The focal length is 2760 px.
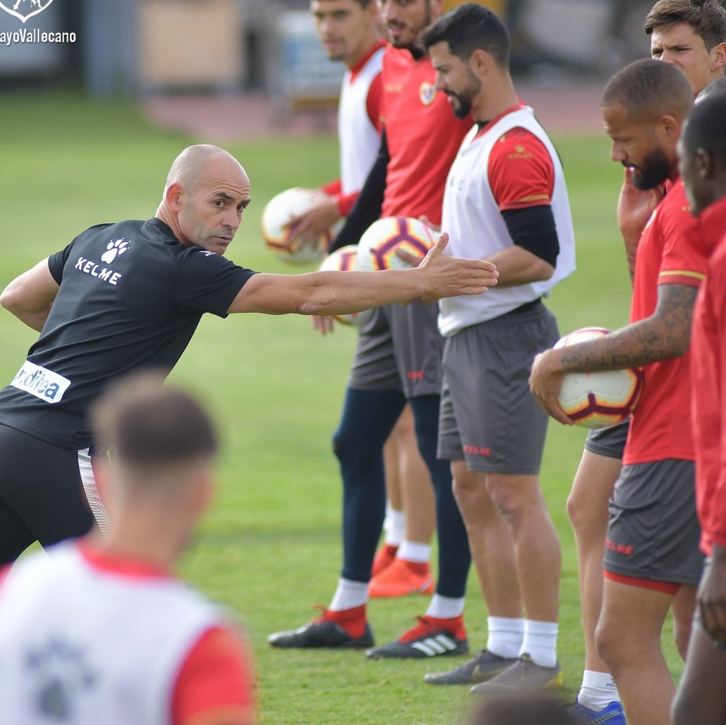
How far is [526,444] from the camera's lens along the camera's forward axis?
36.2 ft

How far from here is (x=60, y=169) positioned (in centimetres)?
5071

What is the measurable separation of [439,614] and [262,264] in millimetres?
21971

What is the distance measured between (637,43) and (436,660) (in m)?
60.8

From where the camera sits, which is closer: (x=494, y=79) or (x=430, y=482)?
(x=494, y=79)

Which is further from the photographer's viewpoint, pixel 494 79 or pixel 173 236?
pixel 494 79

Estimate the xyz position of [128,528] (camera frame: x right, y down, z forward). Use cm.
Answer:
(-41, 29, 484)

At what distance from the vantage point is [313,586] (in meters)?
14.0

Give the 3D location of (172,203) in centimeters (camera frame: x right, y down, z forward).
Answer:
(-64, -53, 924)

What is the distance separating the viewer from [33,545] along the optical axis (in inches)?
609

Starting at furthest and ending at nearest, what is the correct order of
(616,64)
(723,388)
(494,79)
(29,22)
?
(616,64), (29,22), (494,79), (723,388)

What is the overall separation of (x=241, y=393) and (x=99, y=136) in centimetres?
3563

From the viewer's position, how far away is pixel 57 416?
8810 mm

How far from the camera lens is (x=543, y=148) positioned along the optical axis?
10.8 metres

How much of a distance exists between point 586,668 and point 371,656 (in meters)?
2.26

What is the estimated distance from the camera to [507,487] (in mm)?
10998

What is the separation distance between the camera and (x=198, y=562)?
14.8 metres

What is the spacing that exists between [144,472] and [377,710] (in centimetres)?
586

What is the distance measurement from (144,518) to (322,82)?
5131 centimetres

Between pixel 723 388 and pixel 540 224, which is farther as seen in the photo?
pixel 540 224

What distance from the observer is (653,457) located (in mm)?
7844

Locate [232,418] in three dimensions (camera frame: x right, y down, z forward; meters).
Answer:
(-1.04, 0.44, 21.98)

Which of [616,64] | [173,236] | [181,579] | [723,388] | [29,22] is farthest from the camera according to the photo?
[616,64]
